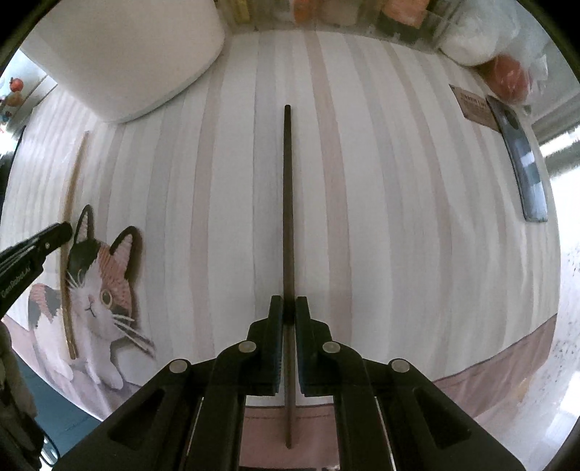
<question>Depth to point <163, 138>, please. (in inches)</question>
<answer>5.6 in.</answer>
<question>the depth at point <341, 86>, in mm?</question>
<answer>That's 145 mm.</answer>
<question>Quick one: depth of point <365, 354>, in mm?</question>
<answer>It's about 127 mm away.</answer>
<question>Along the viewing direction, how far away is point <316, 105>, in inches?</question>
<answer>About 5.6 in from the camera.</answer>
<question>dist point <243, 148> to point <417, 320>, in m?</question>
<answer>I'd say 0.167 m.</answer>
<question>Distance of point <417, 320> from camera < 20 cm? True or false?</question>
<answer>True</answer>
